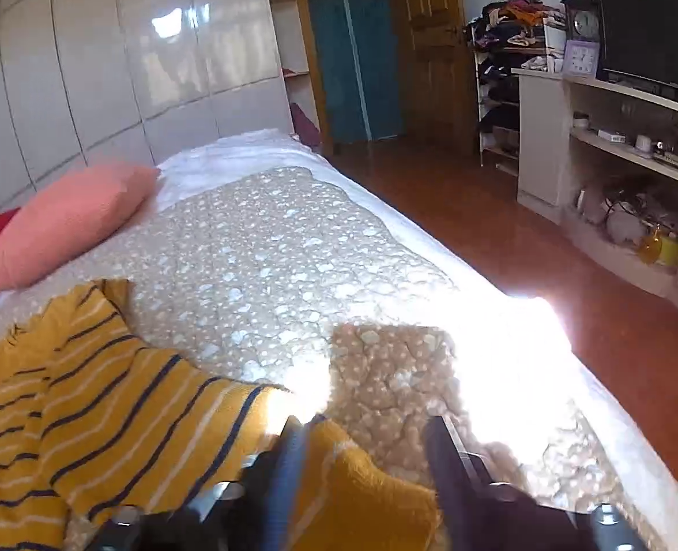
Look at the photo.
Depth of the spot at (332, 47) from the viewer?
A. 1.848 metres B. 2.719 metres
B
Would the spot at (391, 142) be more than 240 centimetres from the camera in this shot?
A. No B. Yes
B
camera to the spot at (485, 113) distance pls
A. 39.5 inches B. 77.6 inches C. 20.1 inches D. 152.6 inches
B
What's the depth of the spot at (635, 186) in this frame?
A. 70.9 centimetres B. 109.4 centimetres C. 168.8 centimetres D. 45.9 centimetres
B
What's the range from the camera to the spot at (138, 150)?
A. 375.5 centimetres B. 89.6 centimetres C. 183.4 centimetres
C
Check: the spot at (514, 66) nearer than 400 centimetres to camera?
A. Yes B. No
A
